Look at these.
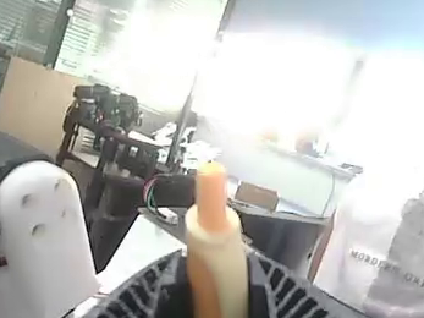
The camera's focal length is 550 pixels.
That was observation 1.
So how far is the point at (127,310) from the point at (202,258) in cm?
The distance from the point at (127,310) to the point at (202,258) is 2.0cm.

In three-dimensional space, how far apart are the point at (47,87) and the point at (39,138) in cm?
The direct distance between the point at (47,87) and the point at (39,138) works out to 26.4cm.

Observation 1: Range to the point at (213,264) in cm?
From where the picture was taken, the point at (213,264) is about 12.2cm away.

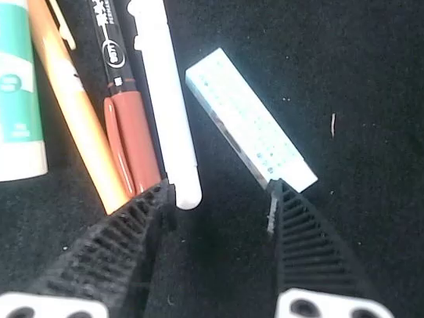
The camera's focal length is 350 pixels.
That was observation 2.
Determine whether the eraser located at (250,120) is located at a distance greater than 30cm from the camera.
no

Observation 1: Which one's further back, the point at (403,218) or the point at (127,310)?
Comparing the point at (127,310) and the point at (403,218), the more distant object is the point at (403,218).

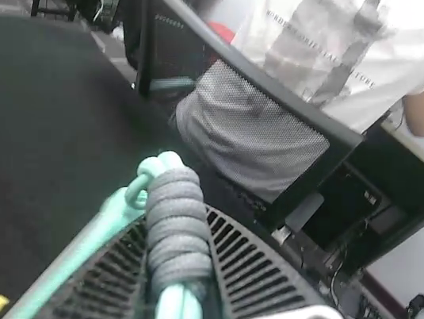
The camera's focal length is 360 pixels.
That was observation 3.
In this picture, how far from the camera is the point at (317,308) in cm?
The point at (317,308) appears at a camera distance of 7.9cm.

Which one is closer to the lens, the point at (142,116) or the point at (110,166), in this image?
The nearer to the camera, of the point at (142,116) and the point at (110,166), is the point at (110,166).

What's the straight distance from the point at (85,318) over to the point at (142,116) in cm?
A string stretched from the point at (85,318) to the point at (142,116) would measure 49.1cm.

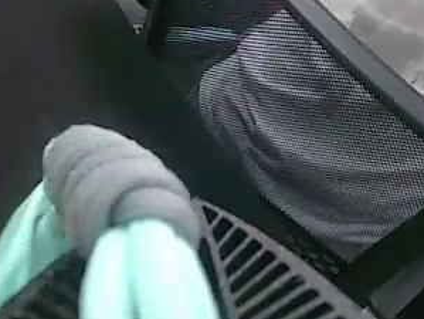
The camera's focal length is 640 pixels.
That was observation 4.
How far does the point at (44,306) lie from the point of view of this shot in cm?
In camera coordinates, the point at (44,306) has a depth of 9.8cm.

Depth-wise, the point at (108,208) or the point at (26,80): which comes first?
Of the point at (26,80) and the point at (108,208), the one nearer the lens is the point at (108,208).

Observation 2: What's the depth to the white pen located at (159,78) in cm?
Looking through the camera, the white pen located at (159,78) is about 14.1cm away.

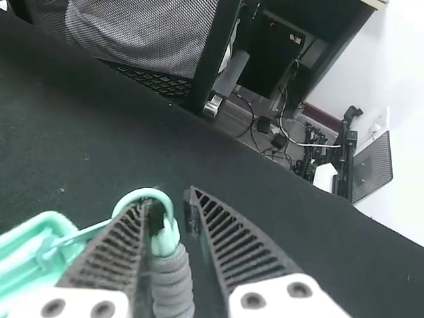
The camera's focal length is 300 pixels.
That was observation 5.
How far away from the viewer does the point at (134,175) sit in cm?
The camera sees the point at (134,175) at a depth of 30.7cm.

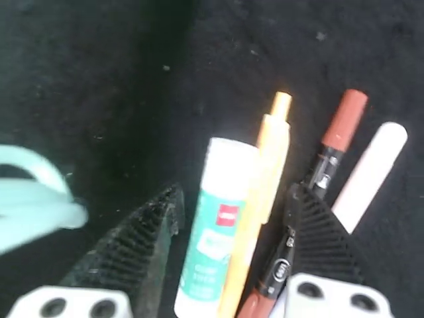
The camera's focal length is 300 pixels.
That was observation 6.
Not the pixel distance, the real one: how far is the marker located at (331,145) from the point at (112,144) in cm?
The distance of the marker located at (331,145) from the point at (112,144) is about 9.4cm.

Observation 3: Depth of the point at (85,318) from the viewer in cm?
The point at (85,318) has a depth from the camera of 8.0cm.

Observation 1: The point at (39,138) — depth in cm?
The z-distance from the camera to the point at (39,138) is 291.7cm.

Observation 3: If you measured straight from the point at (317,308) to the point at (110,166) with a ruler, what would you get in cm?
The point at (317,308) and the point at (110,166) sit about 40.4cm from each other.

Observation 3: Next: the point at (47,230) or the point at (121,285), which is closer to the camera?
Out of the point at (47,230) and the point at (121,285), closest to the camera is the point at (121,285).

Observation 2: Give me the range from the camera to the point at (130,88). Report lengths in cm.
From where the picture was taken, the point at (130,88) is about 14.4cm away.

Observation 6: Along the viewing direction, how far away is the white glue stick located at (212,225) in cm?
The depth of the white glue stick located at (212,225) is 11.8cm.

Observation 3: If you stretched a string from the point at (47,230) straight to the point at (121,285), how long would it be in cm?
Between the point at (47,230) and the point at (121,285), the distance is 30.3cm.

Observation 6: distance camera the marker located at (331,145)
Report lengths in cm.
From the look of it, the marker located at (331,145) is 12.9cm from the camera.

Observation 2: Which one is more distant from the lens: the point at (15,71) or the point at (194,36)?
From the camera's viewpoint, the farther of the point at (15,71) and the point at (194,36) is the point at (194,36).

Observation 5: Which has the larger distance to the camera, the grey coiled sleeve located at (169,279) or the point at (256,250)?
Depth comparison of the grey coiled sleeve located at (169,279) and the point at (256,250): the farther is the grey coiled sleeve located at (169,279).

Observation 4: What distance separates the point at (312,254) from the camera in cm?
The depth at the point at (312,254) is 57.3cm.

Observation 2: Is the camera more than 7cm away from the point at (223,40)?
yes

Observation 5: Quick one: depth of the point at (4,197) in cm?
The depth of the point at (4,197) is 25.9cm.

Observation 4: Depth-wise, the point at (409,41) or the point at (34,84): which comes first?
Of the point at (409,41) and the point at (34,84), nearest the camera position is the point at (34,84).

